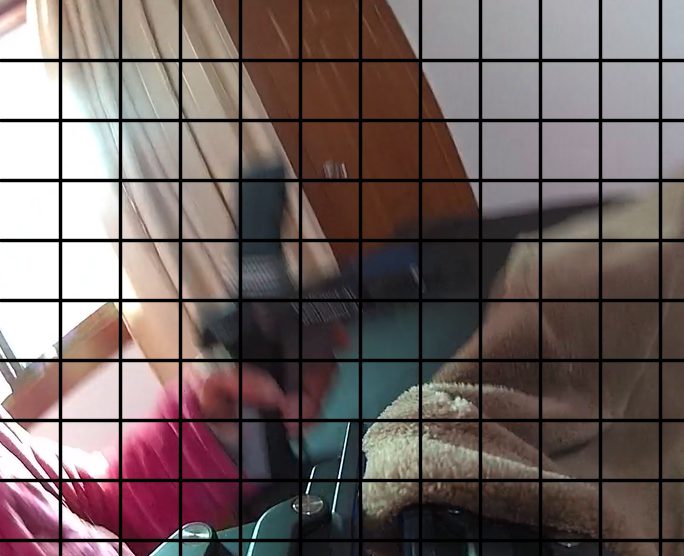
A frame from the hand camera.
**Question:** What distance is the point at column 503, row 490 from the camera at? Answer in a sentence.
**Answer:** By my estimate, the point at column 503, row 490 is 0.2 ft from the camera.

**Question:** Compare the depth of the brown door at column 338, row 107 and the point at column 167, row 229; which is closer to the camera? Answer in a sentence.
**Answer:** For the brown door at column 338, row 107 versus the point at column 167, row 229, closer to the camera is the point at column 167, row 229.

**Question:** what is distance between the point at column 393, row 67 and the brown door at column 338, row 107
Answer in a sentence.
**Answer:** From the point at column 393, row 67 to the brown door at column 338, row 107 it is 1.7 ft.

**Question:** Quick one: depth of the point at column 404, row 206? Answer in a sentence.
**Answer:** The point at column 404, row 206 sits 6.2 ft from the camera.

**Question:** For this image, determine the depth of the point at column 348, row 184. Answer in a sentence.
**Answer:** Looking through the camera, the point at column 348, row 184 is about 5.6 ft away.

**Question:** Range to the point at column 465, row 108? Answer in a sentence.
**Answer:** From the viewpoint of this photo, the point at column 465, row 108 is 5.9 ft away.

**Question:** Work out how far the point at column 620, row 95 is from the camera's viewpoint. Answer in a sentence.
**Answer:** The range from the camera to the point at column 620, row 95 is 3.7 ft.

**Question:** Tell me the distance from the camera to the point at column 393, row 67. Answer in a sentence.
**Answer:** The camera is separated from the point at column 393, row 67 by 6.1 ft.

